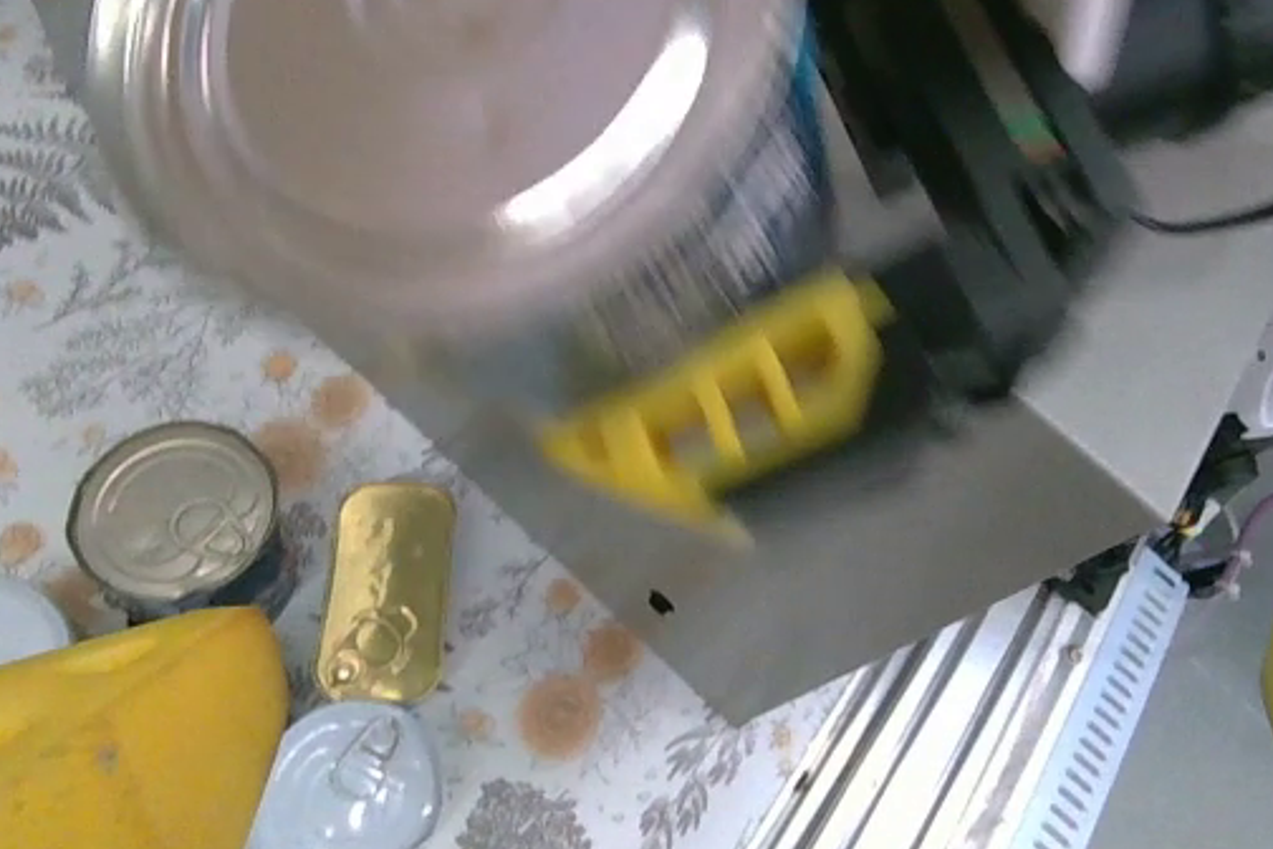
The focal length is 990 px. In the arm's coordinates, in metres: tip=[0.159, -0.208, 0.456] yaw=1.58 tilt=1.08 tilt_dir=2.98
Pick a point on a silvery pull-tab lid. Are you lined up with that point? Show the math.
Silvery pull-tab lid: at (443, 8)
Where the gripper would land if lowered vertically: below the picture
Gap right in the picture ≈ -0.043 m
Gap up in the picture ≈ 0.077 m
Picture right, in the arm's axes = (cos(yaw), sin(yaw)) = (cos(1.58), sin(1.58)) = (-0.009, 1.000)
Picture up, in the arm's axes = (-sin(yaw), cos(yaw)) = (-1.000, -0.009)
Move = gap right × picture right + gap up × picture up = -0.043 × (-0.009, 1.000) + 0.077 × (-1.000, -0.009) = (-0.077, -0.044) m
Goal = tip + move = (0.159, -0.208) + (-0.077, -0.044) = (0.082, -0.252) m
Length of the move = √((-0.077)² + (-0.044)²) = 0.089 m
Lined up (within 0.02 m)? 0.089 ≥ 0.02, so no
